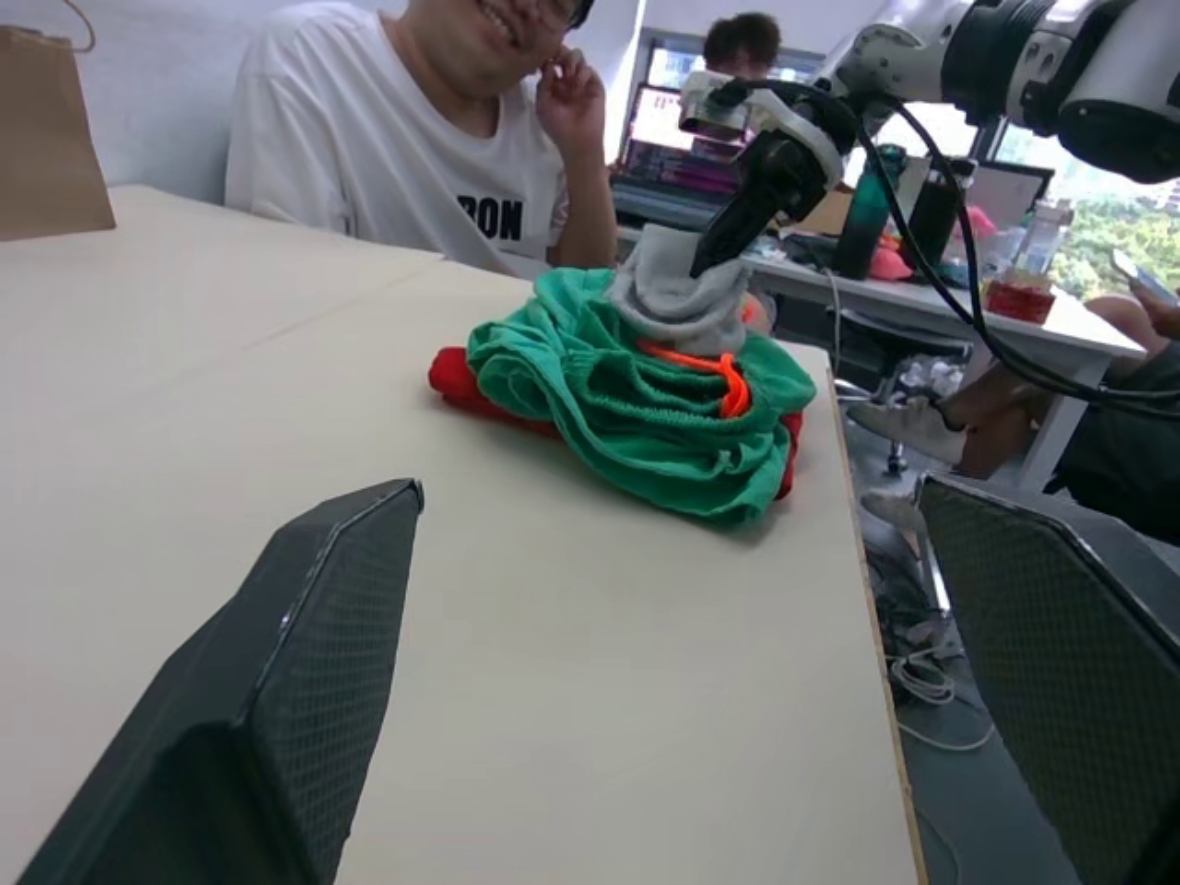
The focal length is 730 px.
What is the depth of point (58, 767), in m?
0.191
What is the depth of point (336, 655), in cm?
7.0
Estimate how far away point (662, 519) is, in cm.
35.9
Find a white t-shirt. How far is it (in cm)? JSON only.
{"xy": [424, 137], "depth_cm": 85.7}
